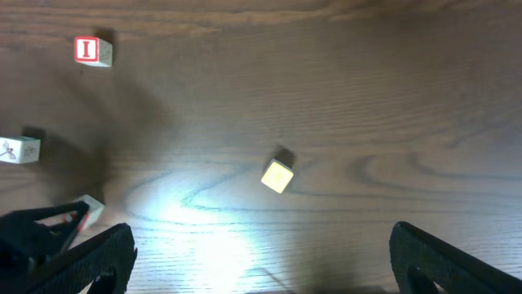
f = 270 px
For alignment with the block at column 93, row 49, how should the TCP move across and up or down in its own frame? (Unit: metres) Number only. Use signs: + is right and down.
(-0.203, -0.045)
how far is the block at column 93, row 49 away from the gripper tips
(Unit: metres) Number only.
0.339
